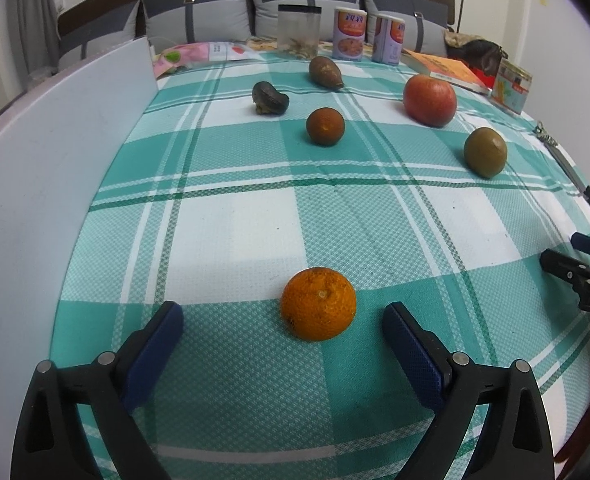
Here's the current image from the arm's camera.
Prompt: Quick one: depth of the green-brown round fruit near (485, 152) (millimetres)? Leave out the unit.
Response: 174

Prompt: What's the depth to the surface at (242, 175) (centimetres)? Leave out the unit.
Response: 17.3

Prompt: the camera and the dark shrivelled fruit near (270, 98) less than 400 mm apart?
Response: Yes.

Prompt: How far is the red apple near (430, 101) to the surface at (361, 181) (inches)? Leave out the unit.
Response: 6.1

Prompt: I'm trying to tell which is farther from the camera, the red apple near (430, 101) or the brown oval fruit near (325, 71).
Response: brown oval fruit

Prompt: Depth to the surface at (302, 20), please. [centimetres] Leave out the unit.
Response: 33.9

